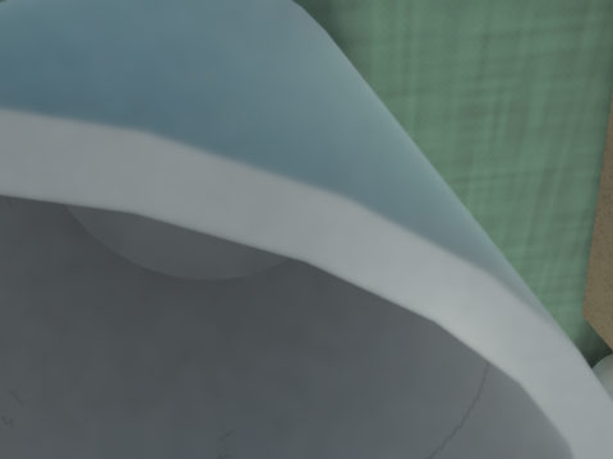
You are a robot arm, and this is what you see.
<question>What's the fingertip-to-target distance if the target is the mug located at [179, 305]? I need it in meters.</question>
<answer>0.038 m</answer>
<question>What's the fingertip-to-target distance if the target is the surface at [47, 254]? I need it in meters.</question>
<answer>0.068 m</answer>
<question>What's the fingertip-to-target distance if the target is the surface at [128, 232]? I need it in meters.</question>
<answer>0.061 m</answer>
